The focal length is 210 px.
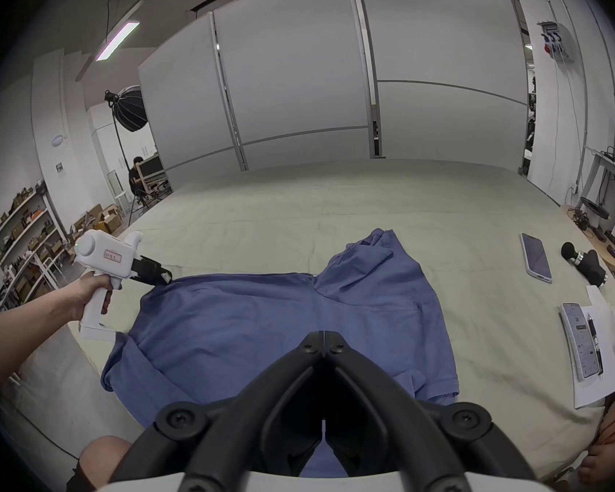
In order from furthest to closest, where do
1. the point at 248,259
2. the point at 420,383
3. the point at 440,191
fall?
the point at 440,191 > the point at 248,259 > the point at 420,383

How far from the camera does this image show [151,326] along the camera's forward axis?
1.111 ft

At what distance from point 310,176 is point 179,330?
0.706m

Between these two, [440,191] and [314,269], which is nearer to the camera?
[314,269]

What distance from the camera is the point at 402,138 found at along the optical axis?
1.146 meters

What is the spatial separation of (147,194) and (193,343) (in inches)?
180.66

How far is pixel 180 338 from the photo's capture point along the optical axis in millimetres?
310

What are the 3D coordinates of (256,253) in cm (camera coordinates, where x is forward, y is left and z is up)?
(46.7, 11.6, -1.6)

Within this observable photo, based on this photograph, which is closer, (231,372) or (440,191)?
(231,372)

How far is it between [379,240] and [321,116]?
1.173 metres

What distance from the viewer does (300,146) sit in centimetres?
136.9

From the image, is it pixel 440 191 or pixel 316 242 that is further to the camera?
pixel 440 191

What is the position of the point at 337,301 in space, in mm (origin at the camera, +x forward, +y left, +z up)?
(319, -47, -89)

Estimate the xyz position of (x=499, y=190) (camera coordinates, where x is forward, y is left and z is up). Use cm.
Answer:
(51.8, -69.4, 20.9)

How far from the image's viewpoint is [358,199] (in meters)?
0.587

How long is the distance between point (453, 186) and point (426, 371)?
624 mm

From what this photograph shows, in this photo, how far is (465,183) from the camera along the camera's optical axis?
23.01 inches

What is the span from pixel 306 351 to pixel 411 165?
0.915 m

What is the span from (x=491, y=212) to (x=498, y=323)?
1.239 ft

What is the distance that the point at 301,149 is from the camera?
4.529 feet

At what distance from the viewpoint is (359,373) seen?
0.070 m

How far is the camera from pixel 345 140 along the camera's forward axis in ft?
4.184

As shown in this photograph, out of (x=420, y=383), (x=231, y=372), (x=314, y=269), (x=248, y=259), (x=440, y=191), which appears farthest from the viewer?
(x=440, y=191)
